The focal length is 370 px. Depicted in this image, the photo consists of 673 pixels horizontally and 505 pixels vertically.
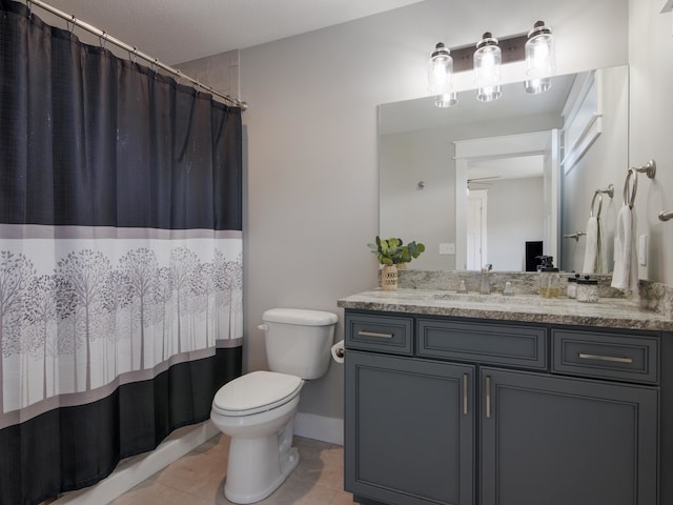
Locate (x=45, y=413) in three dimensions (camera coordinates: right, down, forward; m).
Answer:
(-1.14, 0.63, 1.43)

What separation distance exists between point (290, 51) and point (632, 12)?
1750 mm

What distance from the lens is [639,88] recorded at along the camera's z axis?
1.50 metres

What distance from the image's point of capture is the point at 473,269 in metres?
1.92

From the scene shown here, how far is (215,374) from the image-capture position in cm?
222

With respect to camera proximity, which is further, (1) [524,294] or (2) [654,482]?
(1) [524,294]

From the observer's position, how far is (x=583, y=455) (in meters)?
1.25

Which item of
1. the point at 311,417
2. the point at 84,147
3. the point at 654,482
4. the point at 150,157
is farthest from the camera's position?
the point at 311,417

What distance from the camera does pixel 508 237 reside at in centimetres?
187

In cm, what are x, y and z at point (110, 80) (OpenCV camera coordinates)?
(-103, -79, 167)

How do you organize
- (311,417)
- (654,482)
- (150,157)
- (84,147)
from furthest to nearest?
(311,417) > (150,157) > (84,147) > (654,482)

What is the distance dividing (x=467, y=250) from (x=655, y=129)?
88cm

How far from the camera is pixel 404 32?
201cm

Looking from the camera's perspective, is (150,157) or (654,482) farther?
(150,157)

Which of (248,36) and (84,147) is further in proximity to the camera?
(248,36)

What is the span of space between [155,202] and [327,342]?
1.20 m

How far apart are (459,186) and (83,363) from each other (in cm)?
197

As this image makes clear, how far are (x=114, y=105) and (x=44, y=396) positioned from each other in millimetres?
1273

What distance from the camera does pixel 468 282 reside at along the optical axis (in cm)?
194

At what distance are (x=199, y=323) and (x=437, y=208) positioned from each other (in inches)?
59.4

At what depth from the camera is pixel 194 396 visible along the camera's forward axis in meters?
2.10

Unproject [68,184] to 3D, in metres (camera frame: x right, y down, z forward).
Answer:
(-1.10, -0.28, 1.50)

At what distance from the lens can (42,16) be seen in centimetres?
206
